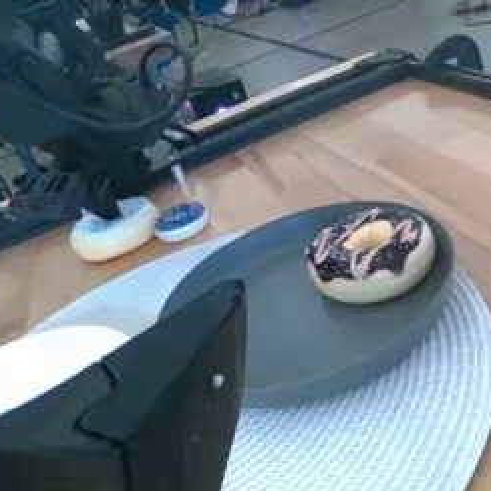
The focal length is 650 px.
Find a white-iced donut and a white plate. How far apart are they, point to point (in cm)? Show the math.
White-iced donut: at (372, 253), depth ~ 38.9 cm
White plate: at (4, 376), depth ~ 40.9 cm
Offset in the image plane ~ 24.6 cm
Depth offset = 40.9 - 38.9 = 2.0 cm
Total distance = sqrt(offset in the image plane**2 + depth offset**2) = sqrt(24.6**2 + 2.0**2) = 24.7 cm
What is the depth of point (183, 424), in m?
0.07
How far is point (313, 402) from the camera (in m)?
0.32
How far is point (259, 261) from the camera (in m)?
0.47
